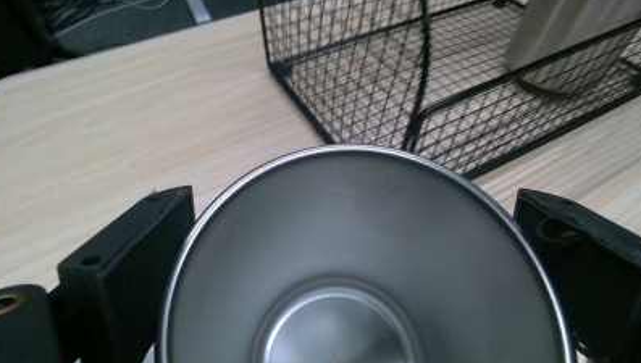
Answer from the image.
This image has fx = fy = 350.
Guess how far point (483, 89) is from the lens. That's 17.8cm.
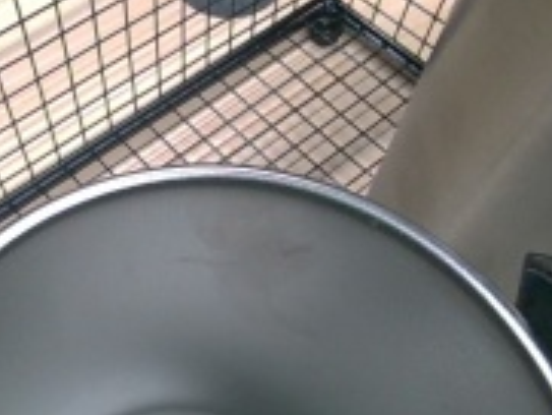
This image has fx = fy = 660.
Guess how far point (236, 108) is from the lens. That's 28.3cm.
